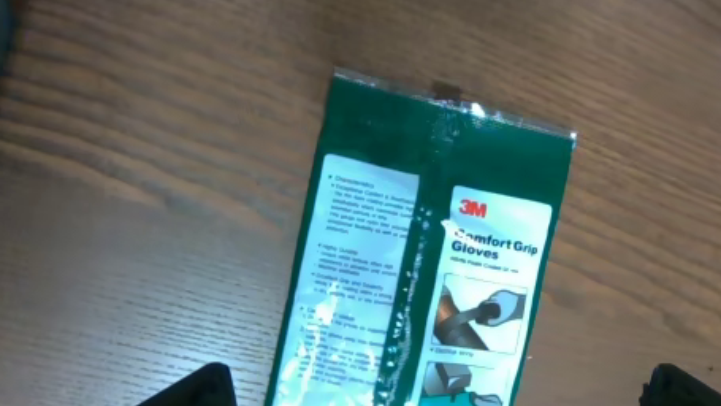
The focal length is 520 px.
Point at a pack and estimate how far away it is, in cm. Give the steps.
Location: (420, 241)
Opposite edges: (292, 281), (531, 332)
Span in the image = √((531 − 292)² + (332 − 281)²) = 244 px
Actual span ≈ 13.5 cm
Distance = focal length × actual span / span in the image = 520 × 13.5 / 244 = 28.8 cm
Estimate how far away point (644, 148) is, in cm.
31.9
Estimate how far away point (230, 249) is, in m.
0.27
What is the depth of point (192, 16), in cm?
25.3
